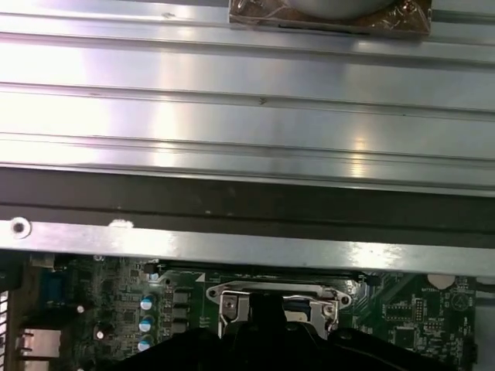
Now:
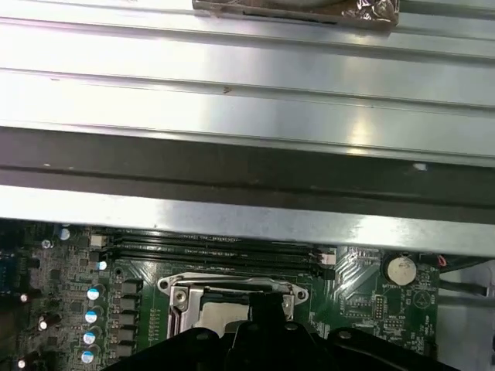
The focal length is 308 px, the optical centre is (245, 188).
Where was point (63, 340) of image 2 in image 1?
[117, 348]
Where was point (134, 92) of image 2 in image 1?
[174, 105]
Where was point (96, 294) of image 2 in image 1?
[149, 304]
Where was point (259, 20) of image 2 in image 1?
[294, 32]
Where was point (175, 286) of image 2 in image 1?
[223, 295]
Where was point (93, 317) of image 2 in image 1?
[147, 326]
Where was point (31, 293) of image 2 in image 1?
[86, 304]
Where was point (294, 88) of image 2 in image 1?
[330, 98]
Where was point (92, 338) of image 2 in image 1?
[146, 346]
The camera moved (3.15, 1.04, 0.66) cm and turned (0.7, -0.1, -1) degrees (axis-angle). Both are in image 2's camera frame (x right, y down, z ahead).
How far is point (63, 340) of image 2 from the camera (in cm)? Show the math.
In image 1: (117, 348)
Lens distortion: small
Corrected for the turn = (117, 348) rotated by (-0.7, 0.1, 1) degrees = (114, 350)
Disparity in x = 114 - 63 = 51 px
Pixels from centre = 114 - 245 = -131 px
Depth = (focal length * move right - pixels from centre * move ahead) / disparity = (308 * 3.15 - (-131) * 0.66) / 51 = (970.2 - (-86.46)) / 51 = 1056.66 / 51 = 20.7 cm
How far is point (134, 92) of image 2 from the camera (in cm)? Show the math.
In image 1: (174, 105)
Lens distortion: small
Corrected for the turn = (174, 105) rotated by (-0.7, 0.1, 1) degrees = (176, 108)
Disparity in x = 176 - 134 = 42 px
Pixels from centre = 176 - 245 = -69 px
Depth = (focal length * move right - pixels from centre * move ahead) / disparity = (308 * 3.15 - (-69) * 0.66) / 42 = (970.2 - (-45.54)) / 42 = 1015.74 / 42 = 24.2 cm
